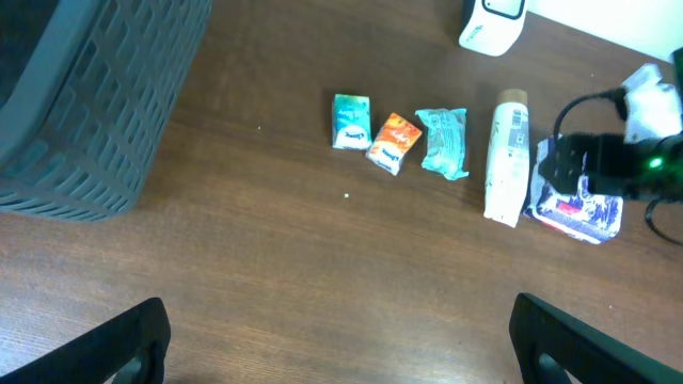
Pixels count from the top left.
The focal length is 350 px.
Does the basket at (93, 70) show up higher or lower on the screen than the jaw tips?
higher
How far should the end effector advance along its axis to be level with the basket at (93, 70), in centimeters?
about 17.0 cm
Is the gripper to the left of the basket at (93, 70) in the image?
nope
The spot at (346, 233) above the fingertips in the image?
yep
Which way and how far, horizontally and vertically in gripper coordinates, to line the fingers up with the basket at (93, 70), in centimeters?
left by 16.6 cm; up by 4.5 cm
